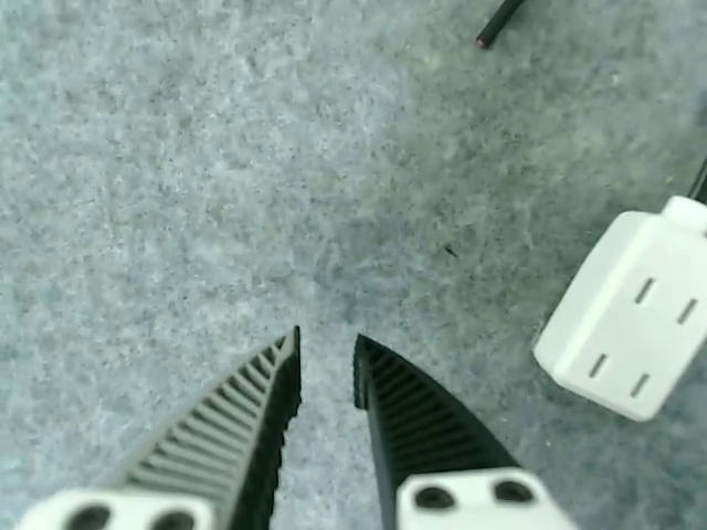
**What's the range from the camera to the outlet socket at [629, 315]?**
approximately 0.111 m

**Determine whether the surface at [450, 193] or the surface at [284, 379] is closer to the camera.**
the surface at [284, 379]

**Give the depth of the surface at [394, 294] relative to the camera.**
approximately 0.130 m

